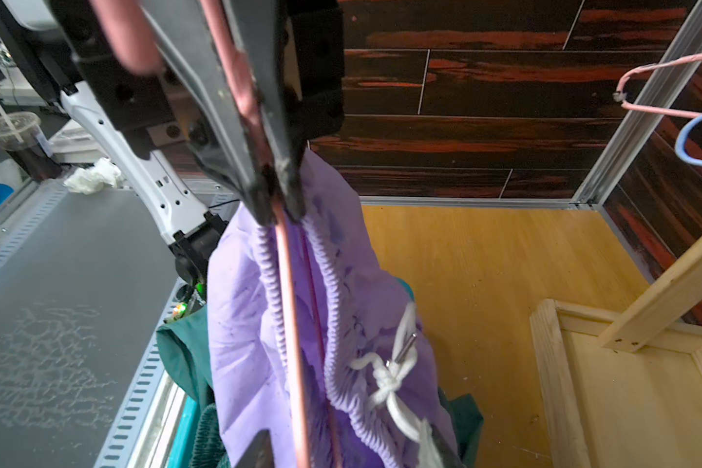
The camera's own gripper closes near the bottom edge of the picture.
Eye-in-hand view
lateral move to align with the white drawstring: Right: 1.2 in
